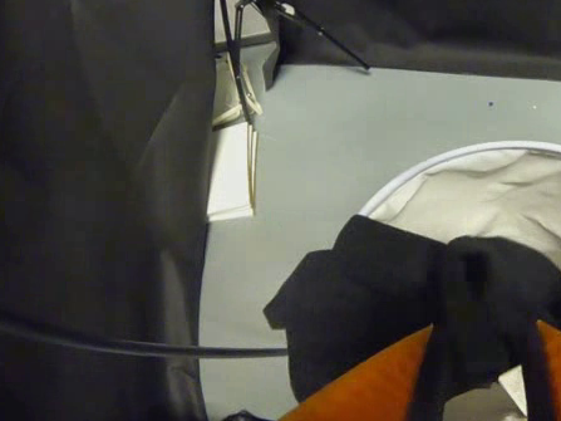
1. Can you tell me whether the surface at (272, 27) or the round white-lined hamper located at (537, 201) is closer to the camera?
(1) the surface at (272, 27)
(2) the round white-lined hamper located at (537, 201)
2
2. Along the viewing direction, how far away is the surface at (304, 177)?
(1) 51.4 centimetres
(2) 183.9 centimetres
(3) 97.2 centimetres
3
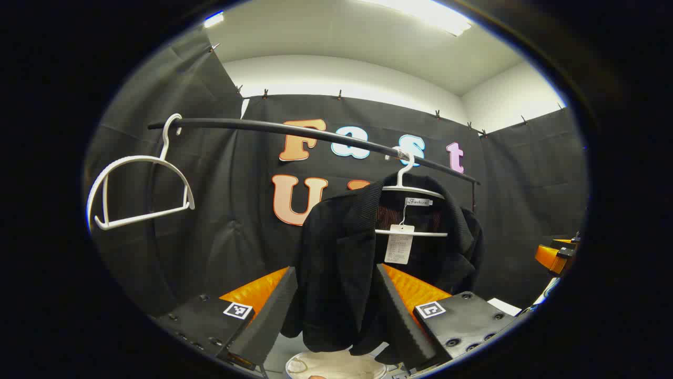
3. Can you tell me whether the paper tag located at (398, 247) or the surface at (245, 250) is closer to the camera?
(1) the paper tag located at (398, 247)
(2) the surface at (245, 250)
1
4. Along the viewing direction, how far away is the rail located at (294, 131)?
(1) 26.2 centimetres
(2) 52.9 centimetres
1
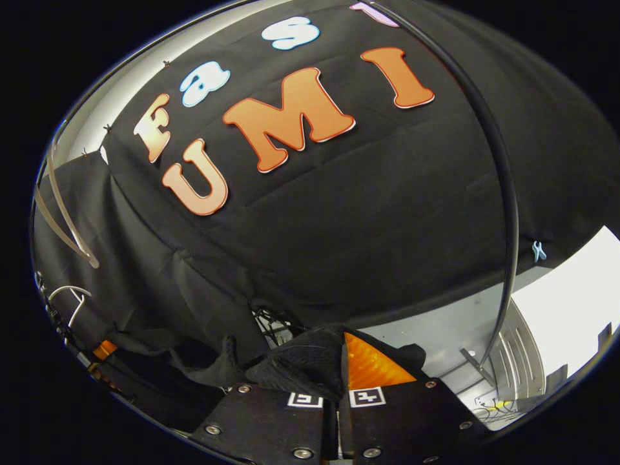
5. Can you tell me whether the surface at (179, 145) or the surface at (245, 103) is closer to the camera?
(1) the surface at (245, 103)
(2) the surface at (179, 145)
1
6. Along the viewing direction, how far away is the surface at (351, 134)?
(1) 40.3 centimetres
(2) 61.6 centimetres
2
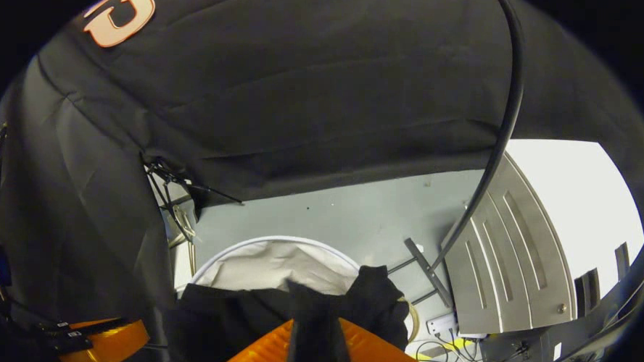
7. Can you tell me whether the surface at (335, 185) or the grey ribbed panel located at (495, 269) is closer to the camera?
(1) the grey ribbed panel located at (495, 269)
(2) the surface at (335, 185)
1
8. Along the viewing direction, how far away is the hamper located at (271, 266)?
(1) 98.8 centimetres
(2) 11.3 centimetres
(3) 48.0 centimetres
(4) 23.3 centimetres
3
